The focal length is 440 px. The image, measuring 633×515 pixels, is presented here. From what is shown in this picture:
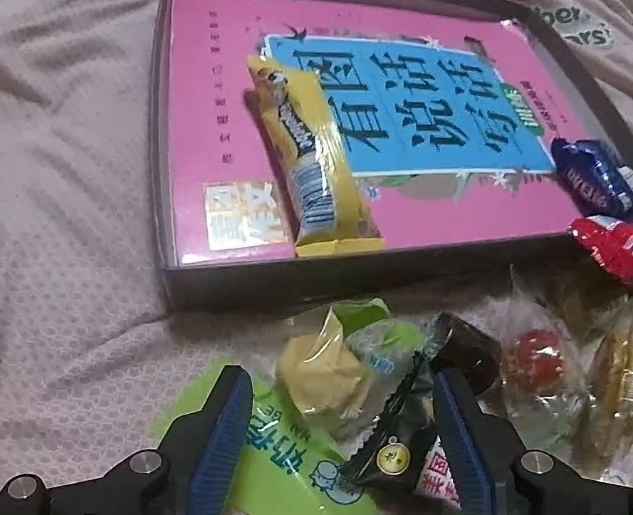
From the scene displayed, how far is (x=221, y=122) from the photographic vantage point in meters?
0.203

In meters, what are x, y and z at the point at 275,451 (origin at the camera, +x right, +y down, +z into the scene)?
(-0.015, 0.066, 0.141)

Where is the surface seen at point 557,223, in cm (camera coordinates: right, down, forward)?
(13.5, -2.0, 22.1)

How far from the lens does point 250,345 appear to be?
0.518 feet

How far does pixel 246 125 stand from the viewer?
0.206 m

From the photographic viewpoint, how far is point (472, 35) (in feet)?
0.992

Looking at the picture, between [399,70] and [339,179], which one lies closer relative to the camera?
[339,179]

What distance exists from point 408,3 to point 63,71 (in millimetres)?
249

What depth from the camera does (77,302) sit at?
5.65 inches

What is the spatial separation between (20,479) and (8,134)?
7.28 inches

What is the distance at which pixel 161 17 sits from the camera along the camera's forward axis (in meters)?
0.199

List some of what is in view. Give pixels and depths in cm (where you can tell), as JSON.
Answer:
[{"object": "black packet", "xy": [397, 438], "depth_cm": 13.6}, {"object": "pink book", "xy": [426, 218], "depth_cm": 20.1}, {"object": "pale wrapped cake", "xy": [320, 382], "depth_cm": 13.8}, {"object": "yellow snack bar", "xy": [316, 160], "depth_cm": 16.9}, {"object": "green packet", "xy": [299, 474], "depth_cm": 13.8}, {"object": "shallow dark tray", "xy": [162, 131]}]

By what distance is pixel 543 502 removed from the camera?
6.1 centimetres

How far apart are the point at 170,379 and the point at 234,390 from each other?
1.97 inches

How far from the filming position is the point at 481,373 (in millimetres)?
153

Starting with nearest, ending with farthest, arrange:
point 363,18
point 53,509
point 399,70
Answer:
point 53,509 < point 399,70 < point 363,18

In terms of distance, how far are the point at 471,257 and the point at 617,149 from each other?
0.195 metres

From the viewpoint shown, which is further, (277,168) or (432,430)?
(277,168)
